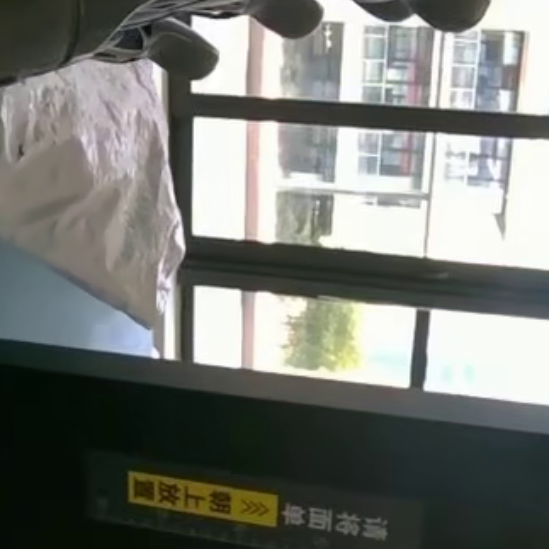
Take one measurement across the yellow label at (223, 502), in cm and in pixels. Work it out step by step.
Real size ≈ 8.6 cm
Edges: (129, 487), (278, 512)
Size in pixels = √((278 - 129)² + (512 - 487)²) = 151 px
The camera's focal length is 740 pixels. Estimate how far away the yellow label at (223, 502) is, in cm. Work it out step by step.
Distance = focal length · real size / size in pixels = 740 · 8.6 / 151 = 42.1 cm
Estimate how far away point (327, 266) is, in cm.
213.4
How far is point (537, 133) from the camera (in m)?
1.947
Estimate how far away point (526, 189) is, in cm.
200.6
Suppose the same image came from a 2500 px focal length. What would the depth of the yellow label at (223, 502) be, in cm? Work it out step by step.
Distance = focal length · real size / size in pixels = 2500 · 8.6 / 151 = 142.4 cm
